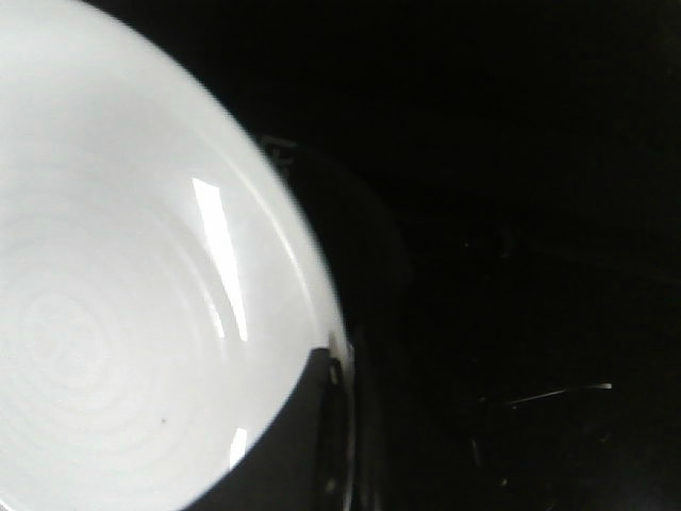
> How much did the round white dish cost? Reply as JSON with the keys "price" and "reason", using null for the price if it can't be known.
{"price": null, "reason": "The photo doesn't show what the dish cost."}
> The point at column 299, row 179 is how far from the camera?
184 mm
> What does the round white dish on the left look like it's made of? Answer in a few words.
Glazed ceramic or smooth plastic
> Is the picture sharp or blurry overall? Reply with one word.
Blurry
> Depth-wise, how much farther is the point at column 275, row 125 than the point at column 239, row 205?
55 mm
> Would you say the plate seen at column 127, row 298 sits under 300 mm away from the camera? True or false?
True
